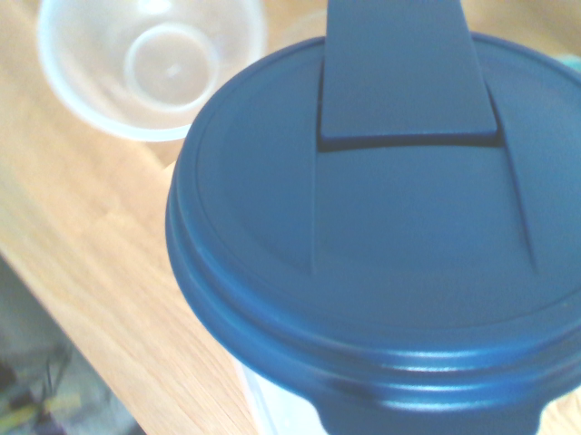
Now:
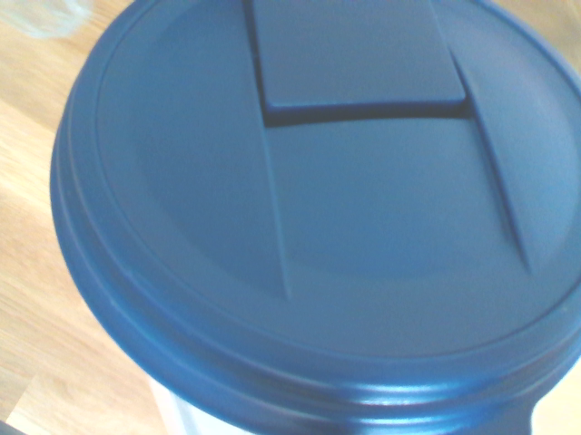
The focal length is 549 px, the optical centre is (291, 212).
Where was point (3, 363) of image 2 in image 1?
[183, 413]
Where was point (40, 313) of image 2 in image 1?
[228, 379]
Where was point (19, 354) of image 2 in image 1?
[199, 410]
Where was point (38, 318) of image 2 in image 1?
[225, 384]
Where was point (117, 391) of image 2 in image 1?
out of view
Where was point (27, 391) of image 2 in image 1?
out of view
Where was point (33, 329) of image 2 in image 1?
[218, 392]
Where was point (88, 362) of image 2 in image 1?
out of view
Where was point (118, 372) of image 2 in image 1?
out of view
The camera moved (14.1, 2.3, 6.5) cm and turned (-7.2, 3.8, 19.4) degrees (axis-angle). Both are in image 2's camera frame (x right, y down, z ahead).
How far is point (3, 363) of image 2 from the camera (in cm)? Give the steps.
Same point in image 1: (183, 413)
Lens distortion: small
Without the rotation = (183, 413) rotated by (7.2, -3.8, -19.4) degrees = (210, 370)
Disparity in x = 210 − 3 = 207 px
Pixels from centre = 210 − 291 = -81 px
Depth = (focal length × move right − pixels from centre × move ahead) / disparity = (549 × 14.1 − (-81) × 6.5) / 207 = (7740.9 − (-526.5)) / 207 = 8267.4 / 207 = 39.9 cm
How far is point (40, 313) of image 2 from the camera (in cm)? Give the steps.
Same point in image 1: (228, 379)
Lens distortion: small
Without the rotation = (228, 379) rotated by (7.2, -3.8, -19.4) degrees = (240, 325)
Disparity in x = 240 − 40 = 200 px
Pixels from centre = 240 − 291 = -51 px
Depth = (focal length × move right − pixels from centre × move ahead) / disparity = (549 × 14.1 − (-51) × 6.5) / 200 = (7740.9 − (-331.5)) / 200 = 8072.4 / 200 = 40.4 cm
